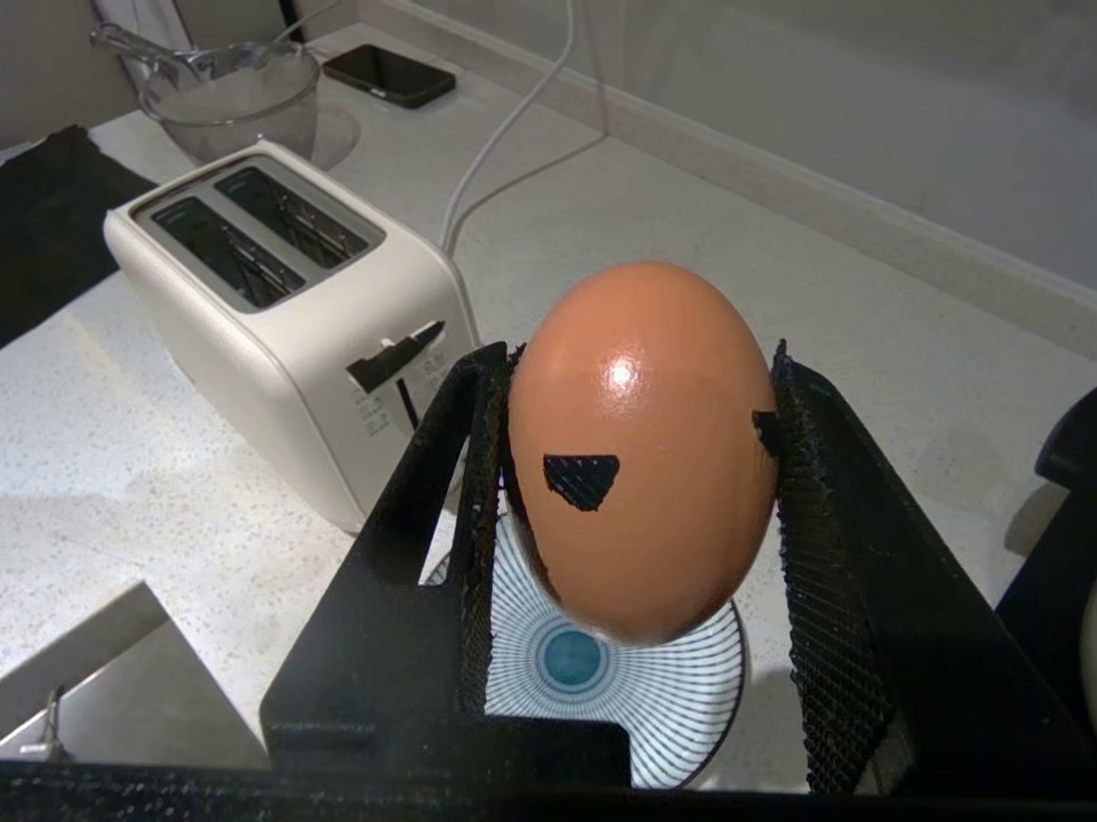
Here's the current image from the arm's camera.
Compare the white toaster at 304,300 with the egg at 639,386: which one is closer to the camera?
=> the egg
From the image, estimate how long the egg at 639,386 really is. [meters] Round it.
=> 0.05 m
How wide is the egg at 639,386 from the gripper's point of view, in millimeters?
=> 34 mm
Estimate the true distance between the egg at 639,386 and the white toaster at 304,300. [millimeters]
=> 319 mm
